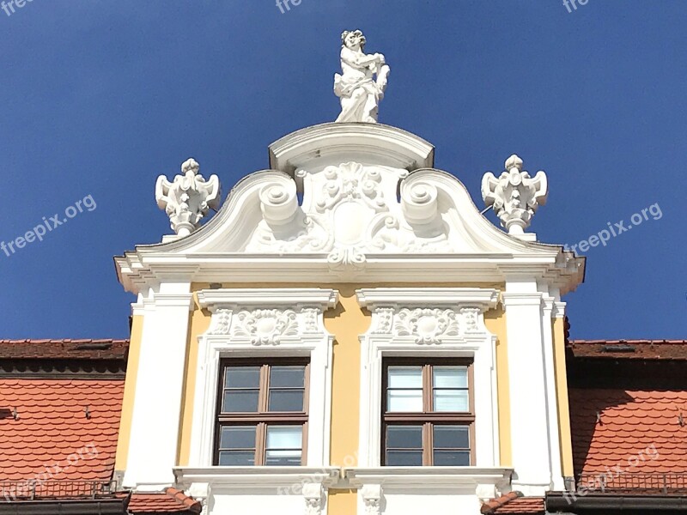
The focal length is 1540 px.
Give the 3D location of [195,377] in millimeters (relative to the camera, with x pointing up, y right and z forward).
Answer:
(-1287, -1591, 16562)

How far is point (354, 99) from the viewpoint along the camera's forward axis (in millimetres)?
18938

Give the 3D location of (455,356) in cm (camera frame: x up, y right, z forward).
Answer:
(-107, 121, 1669)

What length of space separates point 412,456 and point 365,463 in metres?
0.59

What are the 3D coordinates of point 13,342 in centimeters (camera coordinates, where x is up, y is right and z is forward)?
(-101, -394, 1842)

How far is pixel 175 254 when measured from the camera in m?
17.3

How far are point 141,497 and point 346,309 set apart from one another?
3206 millimetres

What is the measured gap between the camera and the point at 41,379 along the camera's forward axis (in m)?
18.0

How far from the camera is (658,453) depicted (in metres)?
16.3

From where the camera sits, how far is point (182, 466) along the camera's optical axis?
15680 millimetres

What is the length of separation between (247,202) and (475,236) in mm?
2654

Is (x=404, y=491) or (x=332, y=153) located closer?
(x=404, y=491)

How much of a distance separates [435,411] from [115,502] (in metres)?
3.52

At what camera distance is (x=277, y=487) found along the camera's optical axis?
50.8ft

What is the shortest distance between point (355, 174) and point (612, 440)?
14.3 feet

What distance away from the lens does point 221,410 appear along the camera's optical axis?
16406mm

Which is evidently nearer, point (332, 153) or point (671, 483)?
point (671, 483)

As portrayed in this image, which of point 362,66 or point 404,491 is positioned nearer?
point 404,491

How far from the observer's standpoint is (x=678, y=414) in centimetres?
1703

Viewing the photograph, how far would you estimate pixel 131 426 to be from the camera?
16219 millimetres

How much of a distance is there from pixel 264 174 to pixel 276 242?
33.6 inches
